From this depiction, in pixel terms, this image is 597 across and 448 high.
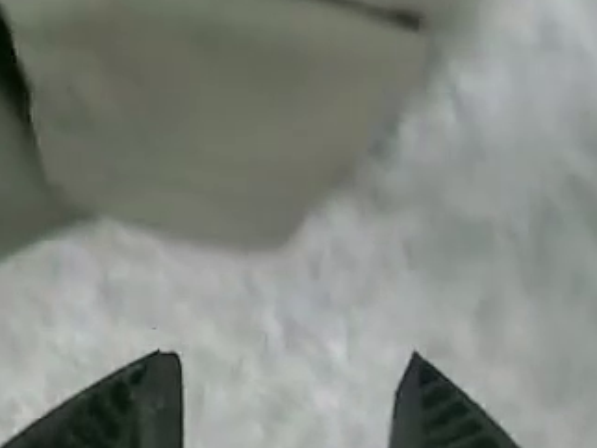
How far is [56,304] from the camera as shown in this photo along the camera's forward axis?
0.184 metres

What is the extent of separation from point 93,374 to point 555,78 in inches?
4.75

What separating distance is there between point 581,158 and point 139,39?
9.8cm

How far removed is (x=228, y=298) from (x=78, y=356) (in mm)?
37

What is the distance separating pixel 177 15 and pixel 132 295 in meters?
0.062

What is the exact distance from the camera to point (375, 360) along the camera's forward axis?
0.195 meters

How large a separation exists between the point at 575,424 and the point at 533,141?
0.071 metres

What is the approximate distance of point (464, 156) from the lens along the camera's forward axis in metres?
0.184

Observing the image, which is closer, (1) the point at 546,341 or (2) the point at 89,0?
(2) the point at 89,0

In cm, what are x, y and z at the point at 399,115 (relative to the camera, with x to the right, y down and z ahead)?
(2.1, -2.3, 18.0)

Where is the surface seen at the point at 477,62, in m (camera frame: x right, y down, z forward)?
(0.037, -0.034, 0.178)

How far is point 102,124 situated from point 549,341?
113 millimetres

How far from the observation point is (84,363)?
0.189m

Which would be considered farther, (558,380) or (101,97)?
(558,380)

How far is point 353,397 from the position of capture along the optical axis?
198 millimetres

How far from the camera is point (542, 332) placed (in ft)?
0.648

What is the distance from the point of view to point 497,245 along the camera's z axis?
19.0cm

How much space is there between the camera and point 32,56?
17.0cm

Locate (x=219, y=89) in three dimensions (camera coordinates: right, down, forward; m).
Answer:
(-0.016, -0.028, 0.173)

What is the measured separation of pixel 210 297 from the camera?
188 mm
